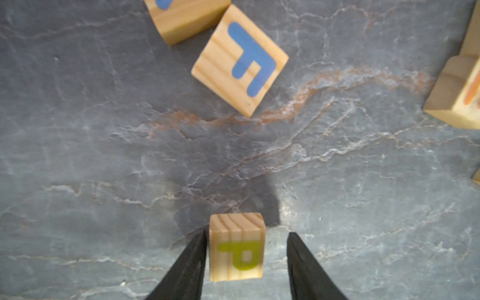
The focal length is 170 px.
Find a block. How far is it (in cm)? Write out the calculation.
Pixel: (240, 63)
Opposite edges: (209, 40), (272, 82)
Apparent size = sqrt((272 - 209)**2 + (82 - 40)**2) = 76 px
Physical size ~ 3.0 cm
Distance = focal length * physical size / apparent size = 170 * 3.0 / 76 = 6.7 cm
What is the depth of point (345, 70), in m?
0.09
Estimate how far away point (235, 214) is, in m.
0.10
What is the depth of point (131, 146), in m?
0.08
